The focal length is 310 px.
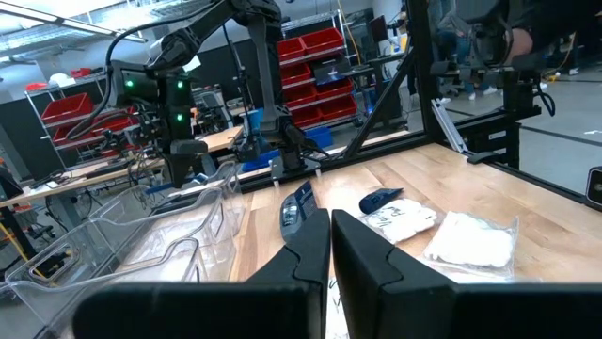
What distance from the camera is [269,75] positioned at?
0.70 meters

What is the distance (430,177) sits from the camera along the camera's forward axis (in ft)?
1.91

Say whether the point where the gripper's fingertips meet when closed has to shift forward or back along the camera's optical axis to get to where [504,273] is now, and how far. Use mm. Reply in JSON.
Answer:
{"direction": "forward", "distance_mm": 204}

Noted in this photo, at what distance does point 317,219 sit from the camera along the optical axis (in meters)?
0.09

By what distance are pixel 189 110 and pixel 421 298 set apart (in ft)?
1.92

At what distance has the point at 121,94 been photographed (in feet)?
1.60

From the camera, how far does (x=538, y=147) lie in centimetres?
242.8

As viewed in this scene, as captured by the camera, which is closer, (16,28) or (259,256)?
(259,256)

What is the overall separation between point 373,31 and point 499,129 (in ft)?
10.48

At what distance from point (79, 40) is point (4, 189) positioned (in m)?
2.85

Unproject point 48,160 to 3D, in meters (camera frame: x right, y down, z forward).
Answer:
(-3.316, -0.155, 3.913)

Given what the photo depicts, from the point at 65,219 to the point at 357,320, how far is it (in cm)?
315.5

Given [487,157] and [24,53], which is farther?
[24,53]

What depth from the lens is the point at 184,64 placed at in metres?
0.55

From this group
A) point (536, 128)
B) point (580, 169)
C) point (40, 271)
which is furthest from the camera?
point (536, 128)

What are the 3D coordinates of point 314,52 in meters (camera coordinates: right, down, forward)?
(0.120, -1.310, 3.316)

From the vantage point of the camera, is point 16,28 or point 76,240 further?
point 16,28

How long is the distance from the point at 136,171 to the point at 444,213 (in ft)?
6.54

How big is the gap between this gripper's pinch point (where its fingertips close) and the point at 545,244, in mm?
357

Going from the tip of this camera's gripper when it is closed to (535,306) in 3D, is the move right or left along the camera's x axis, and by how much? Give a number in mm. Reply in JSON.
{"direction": "right", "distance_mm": 17}

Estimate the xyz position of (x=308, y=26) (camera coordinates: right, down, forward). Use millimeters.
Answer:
(52, -1724, 3595)

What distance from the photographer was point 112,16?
3812 mm

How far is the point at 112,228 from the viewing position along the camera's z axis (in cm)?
58.1

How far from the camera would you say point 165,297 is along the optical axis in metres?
0.04

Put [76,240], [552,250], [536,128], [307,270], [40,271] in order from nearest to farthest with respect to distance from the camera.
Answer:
[307,270] < [552,250] < [40,271] < [76,240] < [536,128]

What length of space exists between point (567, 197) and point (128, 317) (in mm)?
540

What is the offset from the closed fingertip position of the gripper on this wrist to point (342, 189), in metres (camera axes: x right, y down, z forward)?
(0.072, 0.017, 0.528)
